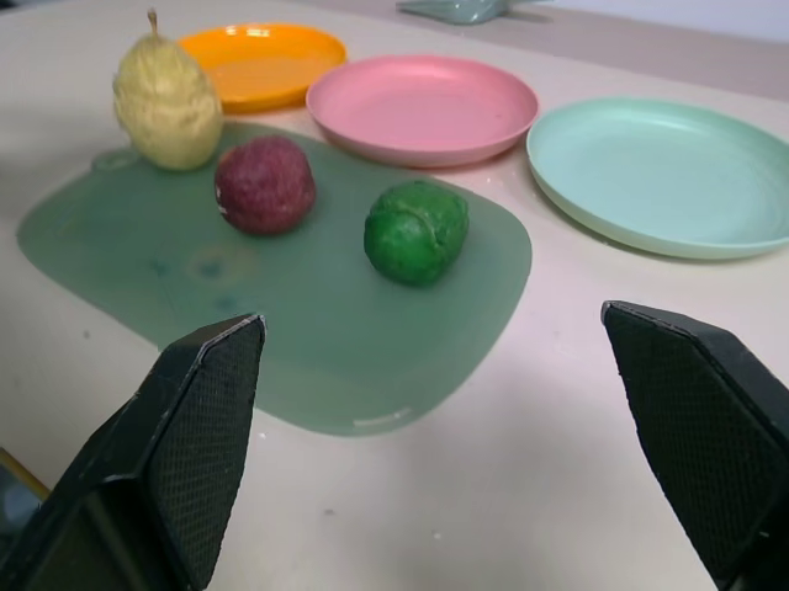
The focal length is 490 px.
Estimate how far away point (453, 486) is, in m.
0.19
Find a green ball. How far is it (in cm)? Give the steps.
Position in the image: (417, 222)
Edge pixels: (397, 281), (431, 183)
Size in the image = √((431 - 397)² + (281 - 183)²) = 104 px
Actual size ≈ 5.3 cm
Depth = focal length · actual size / size in the image = 490 · 5.3 / 104 = 25.0 cm
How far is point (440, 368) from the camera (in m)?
0.23
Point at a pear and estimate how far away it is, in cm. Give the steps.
Position in the image: (168, 105)
Edge pixels: (125, 130), (200, 68)
Size in the image = √((200 - 125)² + (130 - 68)²) = 97 px
Actual size ≈ 6.4 cm
Depth = focal length · actual size / size in the image = 490 · 6.4 / 97 = 32.3 cm
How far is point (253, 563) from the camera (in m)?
0.17
